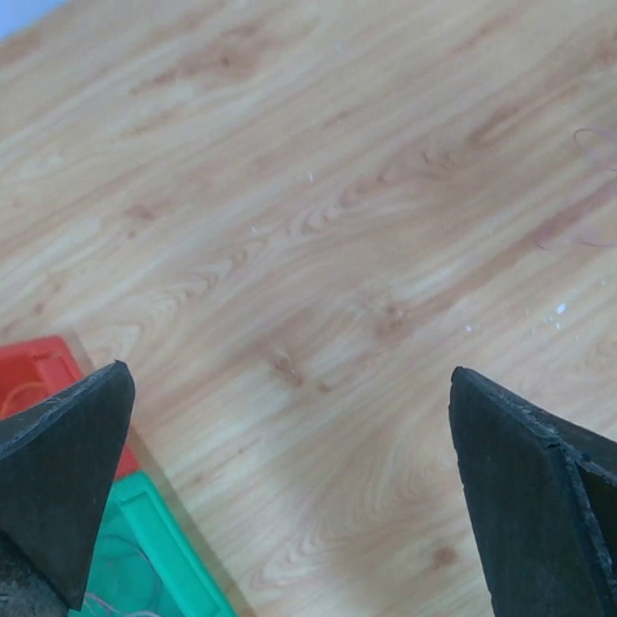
Would the green plastic bin seen at (152,579) remain out ahead of the end effector after it moves 4 cm forward?
=> No.
Is the green plastic bin seen at (152,579) right of the gripper or left of it?
=> Left.
